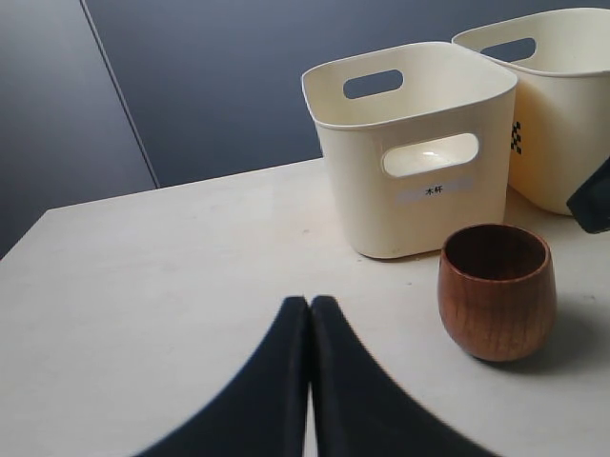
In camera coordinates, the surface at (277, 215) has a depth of 0.609 m.
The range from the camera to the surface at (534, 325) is 0.314 m.
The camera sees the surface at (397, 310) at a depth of 0.417 m.
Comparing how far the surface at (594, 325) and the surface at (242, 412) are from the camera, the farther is the surface at (594, 325).
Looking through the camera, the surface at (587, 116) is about 0.429 m away.
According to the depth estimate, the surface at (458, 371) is 0.347 m from the camera.
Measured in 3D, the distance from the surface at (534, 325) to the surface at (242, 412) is 0.297 m.
